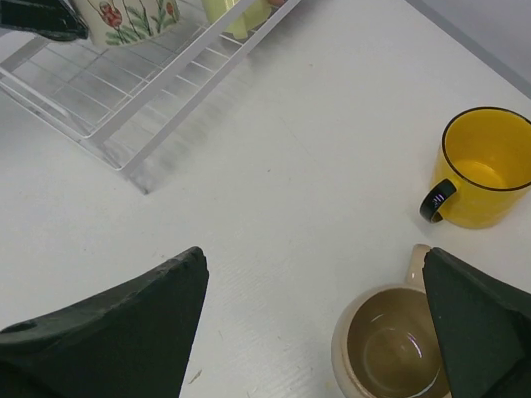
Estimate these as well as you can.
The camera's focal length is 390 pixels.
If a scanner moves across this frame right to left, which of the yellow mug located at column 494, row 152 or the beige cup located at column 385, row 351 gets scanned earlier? the yellow mug
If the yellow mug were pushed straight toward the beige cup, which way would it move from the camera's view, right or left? left
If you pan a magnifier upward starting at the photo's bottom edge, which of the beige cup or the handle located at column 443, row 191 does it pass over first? the beige cup
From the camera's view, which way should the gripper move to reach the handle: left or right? right
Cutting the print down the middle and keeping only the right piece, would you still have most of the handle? yes
